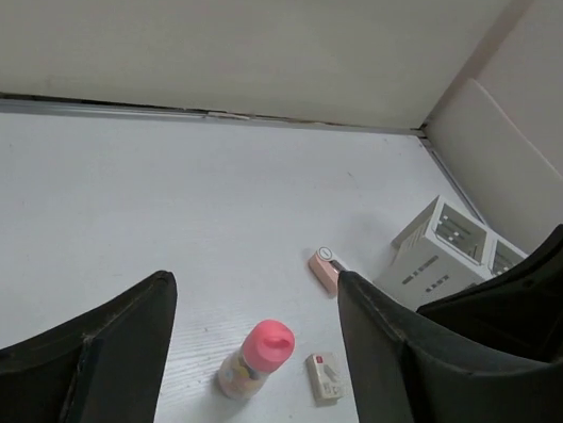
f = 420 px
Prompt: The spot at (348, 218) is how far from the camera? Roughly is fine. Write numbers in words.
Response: Seventy centimetres.

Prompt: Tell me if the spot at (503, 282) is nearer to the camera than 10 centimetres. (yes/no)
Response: No.

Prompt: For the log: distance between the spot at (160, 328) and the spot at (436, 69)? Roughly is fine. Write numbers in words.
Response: Ninety centimetres.

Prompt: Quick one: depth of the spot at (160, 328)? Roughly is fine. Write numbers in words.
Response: Thirteen centimetres.

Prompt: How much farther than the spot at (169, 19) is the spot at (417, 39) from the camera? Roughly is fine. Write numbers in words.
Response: Twenty-one centimetres.

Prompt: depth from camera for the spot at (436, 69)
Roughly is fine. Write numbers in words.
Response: Eighty-nine centimetres.

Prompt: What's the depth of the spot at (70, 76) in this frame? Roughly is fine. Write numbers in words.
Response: Sixty centimetres.

